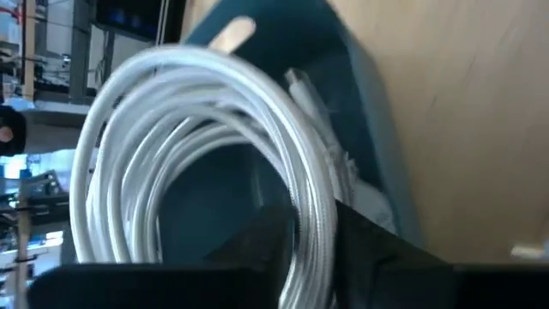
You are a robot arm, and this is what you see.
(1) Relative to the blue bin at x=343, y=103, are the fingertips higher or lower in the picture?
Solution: lower
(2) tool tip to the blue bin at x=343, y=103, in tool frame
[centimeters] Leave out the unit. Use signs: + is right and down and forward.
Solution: [3.2, -2.8, 8.0]
